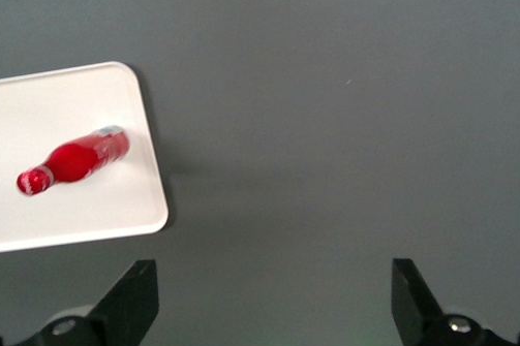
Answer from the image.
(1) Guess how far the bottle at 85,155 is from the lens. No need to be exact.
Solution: 49 centimeters
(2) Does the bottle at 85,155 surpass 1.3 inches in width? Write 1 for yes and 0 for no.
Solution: 1
